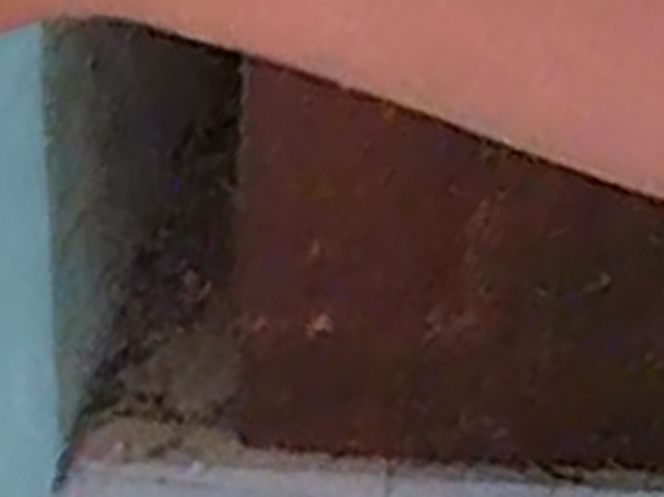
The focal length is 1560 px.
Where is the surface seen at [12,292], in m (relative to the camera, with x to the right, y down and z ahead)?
(-0.220, 0.030, 1.060)

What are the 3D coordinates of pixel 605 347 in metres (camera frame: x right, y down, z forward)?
(0.206, 0.077, 1.216)

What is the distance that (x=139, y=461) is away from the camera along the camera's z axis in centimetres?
122.0

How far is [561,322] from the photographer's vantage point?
1.21 meters

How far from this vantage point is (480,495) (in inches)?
47.55

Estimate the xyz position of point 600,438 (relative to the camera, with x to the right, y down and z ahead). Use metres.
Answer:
(0.210, 0.150, 1.256)

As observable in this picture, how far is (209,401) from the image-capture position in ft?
4.25

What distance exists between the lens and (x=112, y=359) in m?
1.33

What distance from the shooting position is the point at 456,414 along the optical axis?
4.156ft

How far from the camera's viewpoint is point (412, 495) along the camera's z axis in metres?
1.20

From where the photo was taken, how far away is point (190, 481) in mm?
1199

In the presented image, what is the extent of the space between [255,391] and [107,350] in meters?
0.13

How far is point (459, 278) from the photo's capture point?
1.21 m
